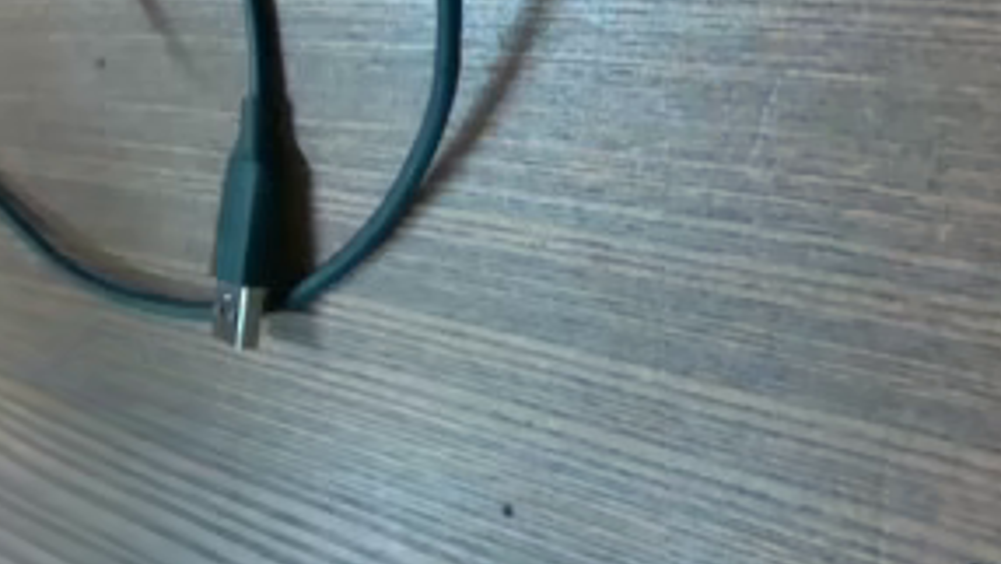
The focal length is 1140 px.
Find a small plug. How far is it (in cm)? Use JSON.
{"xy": [250, 250], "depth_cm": 22.0}
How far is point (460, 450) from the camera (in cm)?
20.7
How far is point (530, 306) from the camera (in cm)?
19.3
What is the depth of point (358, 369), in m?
0.220
